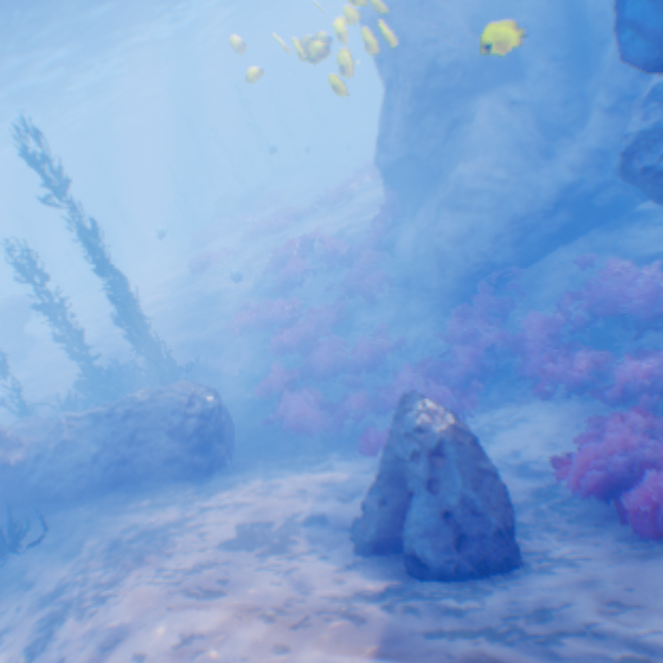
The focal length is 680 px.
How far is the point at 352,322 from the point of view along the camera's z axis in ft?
64.2

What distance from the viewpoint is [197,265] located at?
30.2m

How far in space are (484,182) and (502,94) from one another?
2346 mm

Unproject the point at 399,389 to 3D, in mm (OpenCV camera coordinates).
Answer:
(1429, 1259, 15775)

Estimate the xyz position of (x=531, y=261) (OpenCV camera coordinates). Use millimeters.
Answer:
(4535, -1683, 16657)

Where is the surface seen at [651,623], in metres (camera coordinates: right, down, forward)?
(2.32, 2.15, 5.56)

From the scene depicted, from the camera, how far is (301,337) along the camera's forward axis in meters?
18.9

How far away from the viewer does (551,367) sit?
13265 mm

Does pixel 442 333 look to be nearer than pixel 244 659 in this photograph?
No

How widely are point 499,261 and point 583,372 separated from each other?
168 inches

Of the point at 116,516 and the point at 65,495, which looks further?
the point at 65,495

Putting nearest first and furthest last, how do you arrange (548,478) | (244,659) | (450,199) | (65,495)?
(244,659), (548,478), (65,495), (450,199)

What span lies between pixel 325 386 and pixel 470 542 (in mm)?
9874

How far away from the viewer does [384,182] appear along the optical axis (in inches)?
880

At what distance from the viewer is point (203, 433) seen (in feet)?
46.1

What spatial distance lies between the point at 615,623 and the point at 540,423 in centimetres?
681

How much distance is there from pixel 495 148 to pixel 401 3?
4.41 m

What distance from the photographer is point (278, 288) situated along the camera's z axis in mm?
22954

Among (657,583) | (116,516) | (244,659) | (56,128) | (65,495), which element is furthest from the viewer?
(56,128)

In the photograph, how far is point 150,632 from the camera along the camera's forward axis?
257 inches

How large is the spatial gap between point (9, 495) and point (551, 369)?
440 inches

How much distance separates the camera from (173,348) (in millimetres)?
22913
